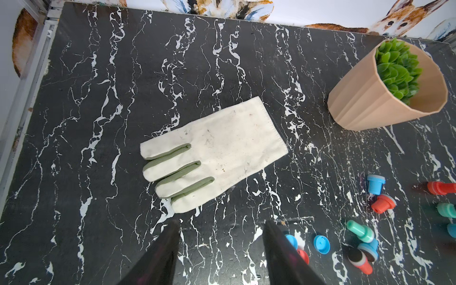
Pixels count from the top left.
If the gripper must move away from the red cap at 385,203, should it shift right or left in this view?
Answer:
left
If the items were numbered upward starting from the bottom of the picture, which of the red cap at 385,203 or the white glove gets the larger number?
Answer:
the white glove
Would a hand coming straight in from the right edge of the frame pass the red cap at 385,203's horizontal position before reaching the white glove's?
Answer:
yes
